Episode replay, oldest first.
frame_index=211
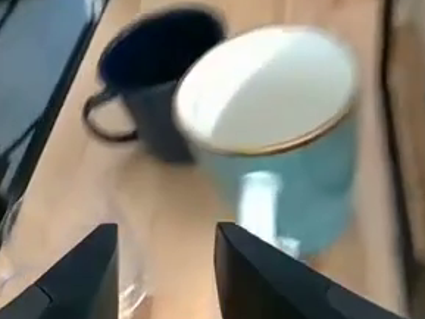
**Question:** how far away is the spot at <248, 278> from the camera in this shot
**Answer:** The camera is 8.6 centimeters from the spot at <248, 278>.

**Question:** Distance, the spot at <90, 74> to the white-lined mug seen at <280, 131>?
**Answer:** I get 33.8 centimeters.

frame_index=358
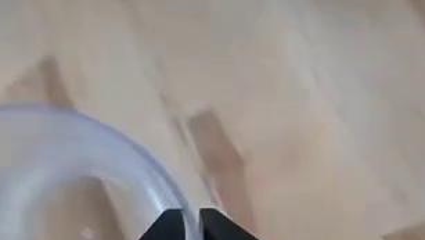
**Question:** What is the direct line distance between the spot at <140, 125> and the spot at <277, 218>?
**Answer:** Close to 6.3 centimeters.

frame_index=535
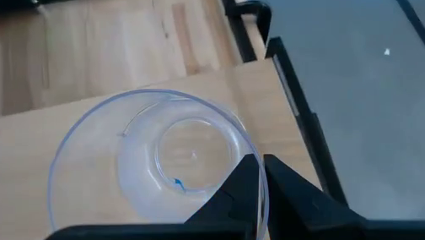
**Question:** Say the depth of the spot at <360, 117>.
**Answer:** The camera is 122.8 centimeters from the spot at <360, 117>.

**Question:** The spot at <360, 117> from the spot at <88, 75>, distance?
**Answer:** 118.5 centimeters or so.

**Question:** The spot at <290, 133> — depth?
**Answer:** The depth is 25.0 centimeters.

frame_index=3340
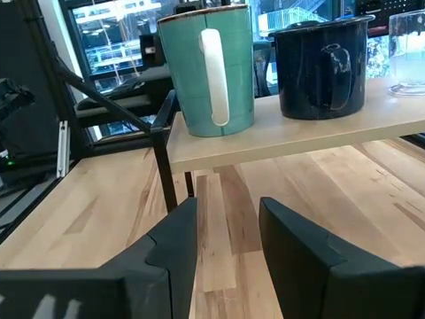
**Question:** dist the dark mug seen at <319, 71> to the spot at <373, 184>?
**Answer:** They're about 25.1 centimeters apart.

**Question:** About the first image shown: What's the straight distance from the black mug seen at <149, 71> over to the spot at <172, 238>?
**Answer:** roughly 14.3 centimeters

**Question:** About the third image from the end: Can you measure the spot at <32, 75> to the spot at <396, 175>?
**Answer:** Estimated: 15.2 centimeters.

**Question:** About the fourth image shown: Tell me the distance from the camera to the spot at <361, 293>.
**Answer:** Roughly 5.0 centimeters.

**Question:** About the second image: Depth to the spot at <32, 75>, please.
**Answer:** Maybe 19.8 centimeters.

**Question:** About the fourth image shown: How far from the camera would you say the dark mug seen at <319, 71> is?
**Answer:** The camera is 26.9 centimeters from the dark mug seen at <319, 71>.

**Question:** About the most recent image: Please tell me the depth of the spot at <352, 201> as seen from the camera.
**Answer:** Depth: 40.5 centimeters.

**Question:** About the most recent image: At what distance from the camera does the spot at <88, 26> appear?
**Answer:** The spot at <88, 26> sits about 352.8 centimeters away.

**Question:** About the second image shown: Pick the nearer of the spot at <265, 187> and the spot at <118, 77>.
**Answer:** Pretty sure it's the spot at <265, 187>.

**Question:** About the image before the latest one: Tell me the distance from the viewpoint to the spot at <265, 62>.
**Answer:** The depth is 27.9 centimeters.

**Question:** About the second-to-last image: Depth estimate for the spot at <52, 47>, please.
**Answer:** Approximately 46.4 centimeters.

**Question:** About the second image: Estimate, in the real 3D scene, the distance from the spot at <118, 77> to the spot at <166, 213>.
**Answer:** That's roughly 9.4 centimeters.

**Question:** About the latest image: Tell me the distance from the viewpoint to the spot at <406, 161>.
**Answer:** 48.2 centimeters, roughly.

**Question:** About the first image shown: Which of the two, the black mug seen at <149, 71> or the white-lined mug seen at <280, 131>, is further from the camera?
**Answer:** I think the black mug.

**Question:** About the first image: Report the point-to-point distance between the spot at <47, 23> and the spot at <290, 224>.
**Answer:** Close to 250.6 centimeters.

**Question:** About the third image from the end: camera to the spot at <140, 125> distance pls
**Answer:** The spot at <140, 125> sits about 17.6 centimeters away.

